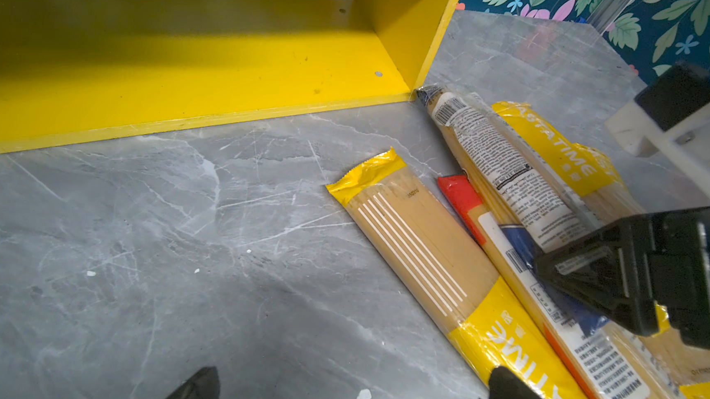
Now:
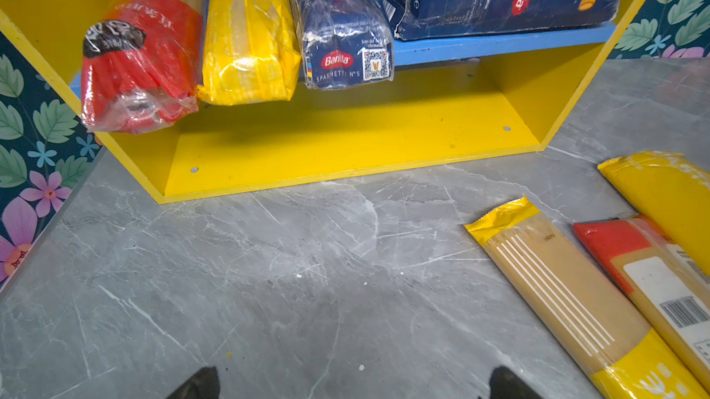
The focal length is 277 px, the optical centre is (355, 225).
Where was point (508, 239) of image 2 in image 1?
[370, 199]
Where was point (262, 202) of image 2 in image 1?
[30, 168]
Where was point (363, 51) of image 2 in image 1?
out of view
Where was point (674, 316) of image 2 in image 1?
[516, 262]
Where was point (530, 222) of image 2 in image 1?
[394, 178]
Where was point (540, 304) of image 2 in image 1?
[402, 268]
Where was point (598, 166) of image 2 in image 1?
hidden
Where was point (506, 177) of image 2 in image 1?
[378, 129]
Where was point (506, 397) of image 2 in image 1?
on the gripper
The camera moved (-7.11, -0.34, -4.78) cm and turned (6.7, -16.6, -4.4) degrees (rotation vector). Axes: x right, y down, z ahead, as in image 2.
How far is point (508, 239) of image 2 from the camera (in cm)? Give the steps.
In image 1: (370, 199)
Lens distortion: small
With the camera's turn undone = (370, 199) rotated by (-6.7, 16.6, 4.4) degrees = (455, 236)
Shift in x = 455 − 508 = -53 px
Pixels from centre = 455 − 355 = 100 px
Depth = (focal length × move right − pixels from centre × move ahead) / shift = (277 × (-7.11) − 100 × (-4.78)) / (-53) = (-1969.47 − (-478)) / (-53) = -1491.47 / (-53) = 28.1 cm
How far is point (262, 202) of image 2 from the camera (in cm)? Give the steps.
In image 1: (30, 168)
Lens distortion: small
With the camera's turn undone = (30, 168) rotated by (-6.7, 16.6, 4.4) degrees = (182, 194)
Shift in x = 182 − 262 = -80 px
Pixels from centre = 182 − 355 = -173 px
Depth = (focal length × move right − pixels from centre × move ahead) / shift = (277 × (-7.11) − (-173) × (-4.78)) / (-80) = (-1969.47 − 826.94) / (-80) = -2796.41 / (-80) = 35.0 cm
